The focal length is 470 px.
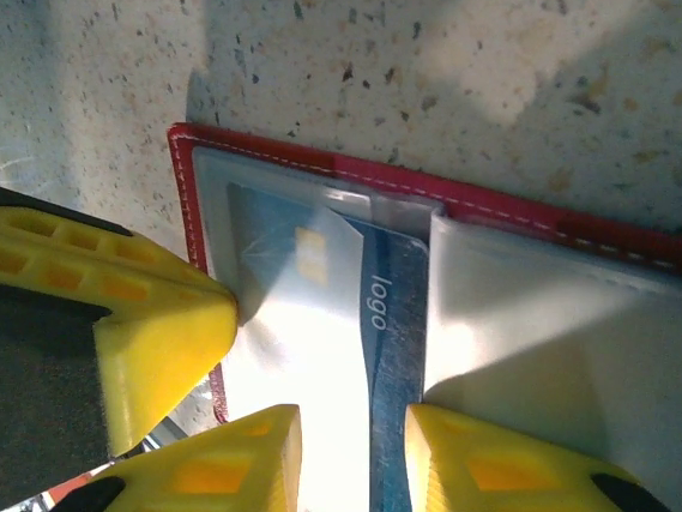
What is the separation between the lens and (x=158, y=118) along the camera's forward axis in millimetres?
133

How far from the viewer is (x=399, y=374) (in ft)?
0.308

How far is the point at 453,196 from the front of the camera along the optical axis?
0.074m

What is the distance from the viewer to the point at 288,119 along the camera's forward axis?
0.314 ft

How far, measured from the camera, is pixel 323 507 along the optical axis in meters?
0.136

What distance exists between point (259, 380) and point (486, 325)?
0.080 meters

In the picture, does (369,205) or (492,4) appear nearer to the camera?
(492,4)

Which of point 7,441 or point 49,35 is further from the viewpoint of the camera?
point 49,35

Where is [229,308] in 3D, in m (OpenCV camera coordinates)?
(-0.028, 0.013, 0.120)

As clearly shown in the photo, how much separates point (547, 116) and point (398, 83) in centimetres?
2.4

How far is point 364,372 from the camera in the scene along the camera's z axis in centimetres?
10.1

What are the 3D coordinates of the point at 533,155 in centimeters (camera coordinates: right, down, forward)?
(2.7, -1.4, 6.4)

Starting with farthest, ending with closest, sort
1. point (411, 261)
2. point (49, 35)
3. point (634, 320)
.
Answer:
point (49, 35) → point (411, 261) → point (634, 320)

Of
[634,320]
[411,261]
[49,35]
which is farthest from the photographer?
[49,35]

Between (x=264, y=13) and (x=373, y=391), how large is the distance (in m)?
0.080

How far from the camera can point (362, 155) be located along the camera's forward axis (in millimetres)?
85

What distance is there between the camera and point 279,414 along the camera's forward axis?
8.3 centimetres

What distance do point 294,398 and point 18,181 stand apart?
0.250m

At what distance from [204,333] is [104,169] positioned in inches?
3.86

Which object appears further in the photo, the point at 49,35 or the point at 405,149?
the point at 49,35

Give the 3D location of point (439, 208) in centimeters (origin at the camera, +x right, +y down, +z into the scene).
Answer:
(1.6, -0.8, 7.5)

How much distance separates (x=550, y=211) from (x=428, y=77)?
27 millimetres

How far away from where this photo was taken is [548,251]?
6.3cm
